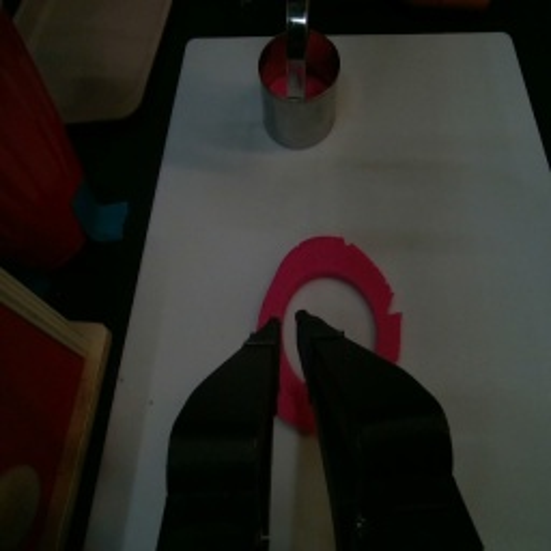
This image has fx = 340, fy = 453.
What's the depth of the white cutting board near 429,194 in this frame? 0.226 m.
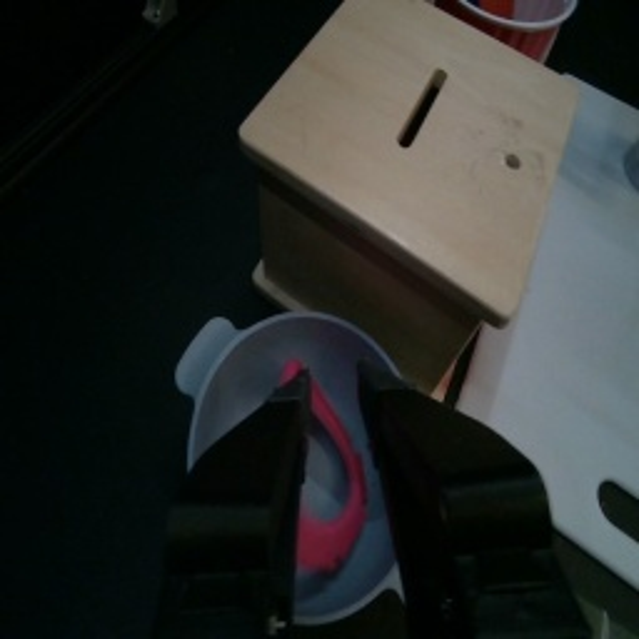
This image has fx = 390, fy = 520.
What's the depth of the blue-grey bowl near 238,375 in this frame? 0.217 m.
